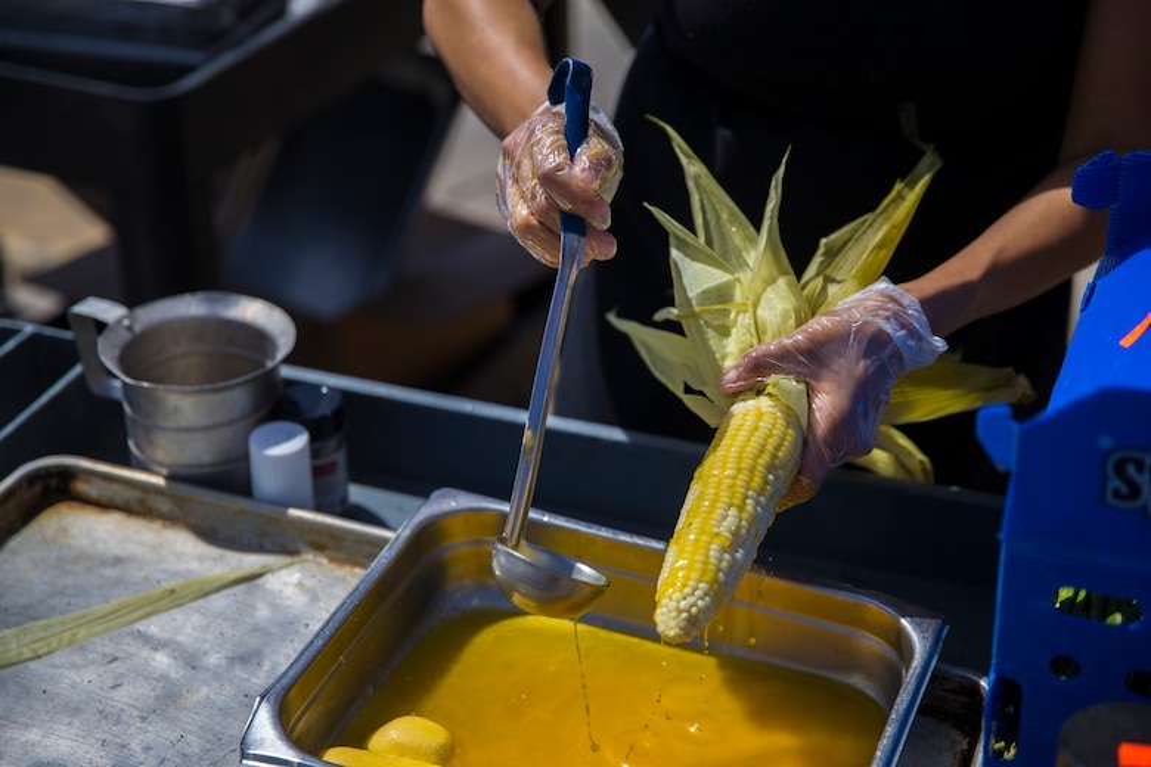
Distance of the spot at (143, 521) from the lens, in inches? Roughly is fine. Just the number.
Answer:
50
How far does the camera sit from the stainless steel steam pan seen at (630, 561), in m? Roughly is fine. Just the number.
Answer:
1.17
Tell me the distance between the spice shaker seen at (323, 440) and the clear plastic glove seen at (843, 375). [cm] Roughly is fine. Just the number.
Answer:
36
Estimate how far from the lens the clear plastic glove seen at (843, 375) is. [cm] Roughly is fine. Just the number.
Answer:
111
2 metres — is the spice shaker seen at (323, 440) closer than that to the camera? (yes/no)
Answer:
Yes.
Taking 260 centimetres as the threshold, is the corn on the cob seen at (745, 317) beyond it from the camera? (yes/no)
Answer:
No.
